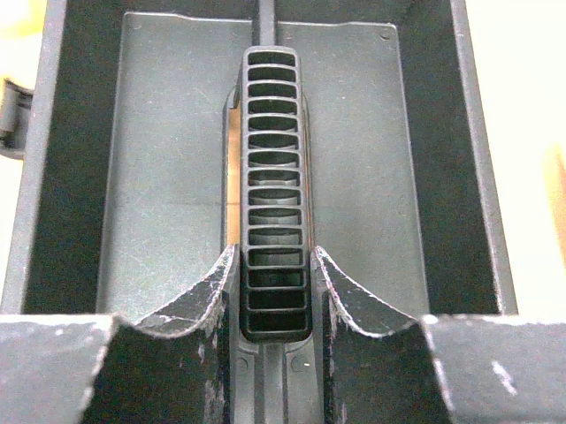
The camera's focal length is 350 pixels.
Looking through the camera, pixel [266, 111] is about 147 millimetres away.
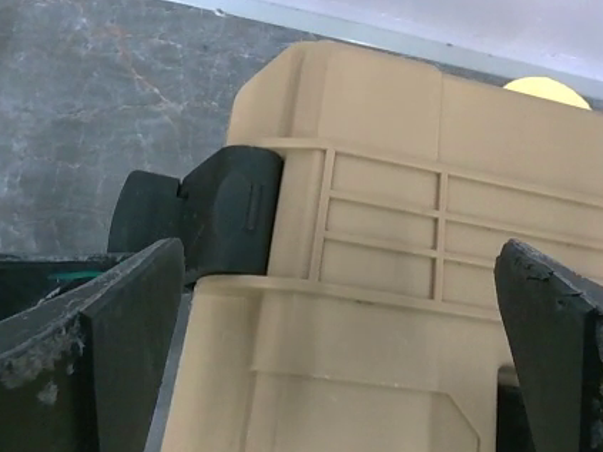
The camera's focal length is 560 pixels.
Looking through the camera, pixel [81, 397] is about 97 millimetres away.
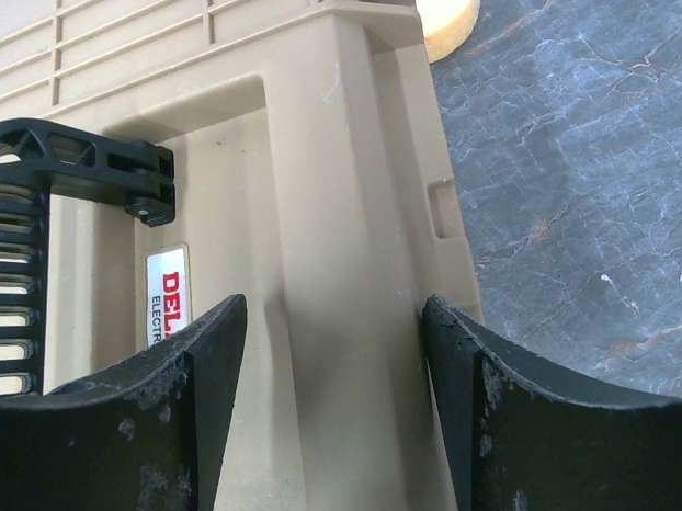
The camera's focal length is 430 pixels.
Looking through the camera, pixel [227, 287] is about 172 millimetres away.
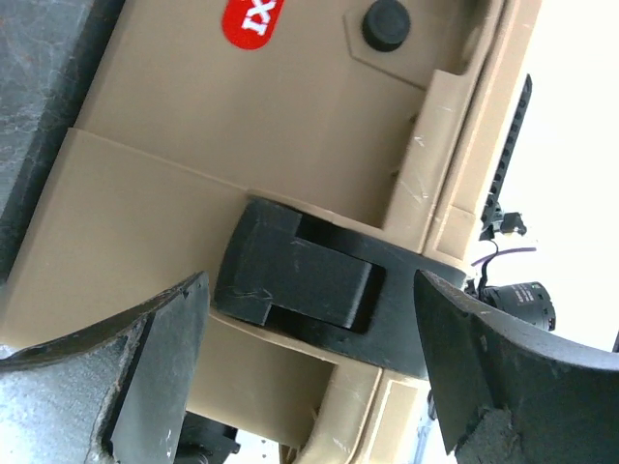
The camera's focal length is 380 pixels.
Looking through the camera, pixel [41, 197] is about 178 millimetres away.
